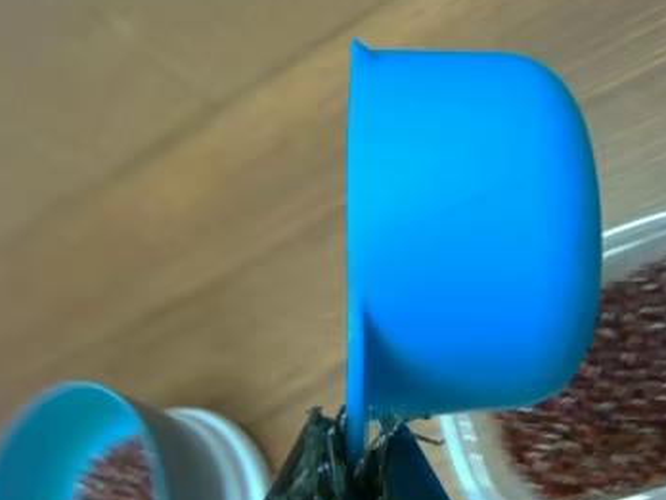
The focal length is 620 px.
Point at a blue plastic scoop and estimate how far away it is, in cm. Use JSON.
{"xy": [475, 196], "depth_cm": 10.7}
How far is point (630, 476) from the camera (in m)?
0.27
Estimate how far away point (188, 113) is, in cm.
55.6
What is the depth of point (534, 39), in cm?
41.8
